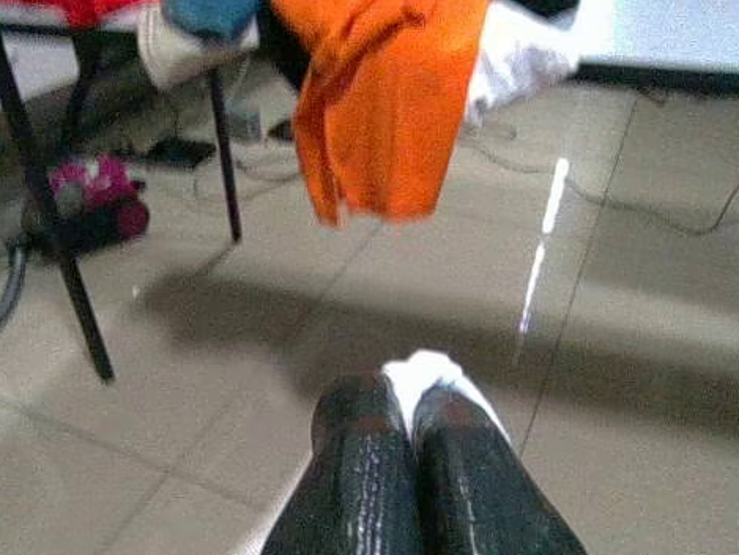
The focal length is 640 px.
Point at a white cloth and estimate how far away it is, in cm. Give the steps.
Location: (527, 54)
Opposite edges: (478, 59), (562, 79)
Size in pixels = sqrt((562 - 478)**2 + (79 - 59)**2) = 86 px
Actual size ~ 8.6 cm
Distance = focal length * actual size / size in pixels = 640 * 8.6 / 86 = 64.0 cm
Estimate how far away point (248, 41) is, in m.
0.68
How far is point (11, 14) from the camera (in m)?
0.81
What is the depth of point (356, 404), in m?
0.08
